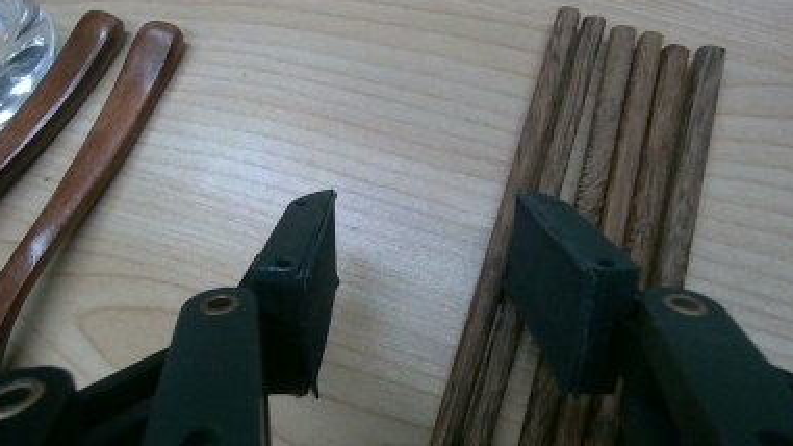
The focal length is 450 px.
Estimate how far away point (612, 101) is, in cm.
12.3
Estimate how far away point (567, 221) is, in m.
0.080
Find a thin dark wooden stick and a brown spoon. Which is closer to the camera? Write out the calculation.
Thin dark wooden stick: pixel (525, 169), depth ≈ 12.0 cm
Brown spoon: pixel (90, 46), depth ≈ 14.9 cm
Comparison: 12.0 < 14.9
Closer: thin dark wooden stick
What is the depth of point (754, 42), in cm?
13.3
